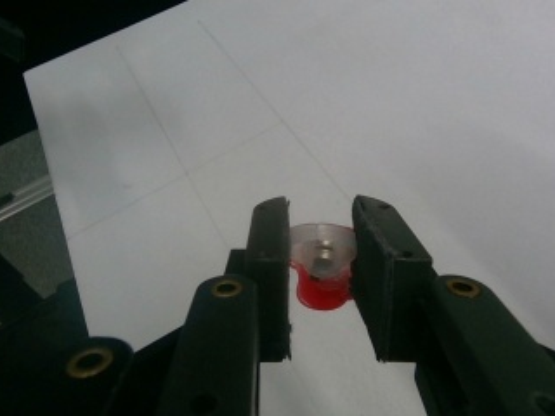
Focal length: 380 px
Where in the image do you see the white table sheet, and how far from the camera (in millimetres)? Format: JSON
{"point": [460, 113], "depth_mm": 292}

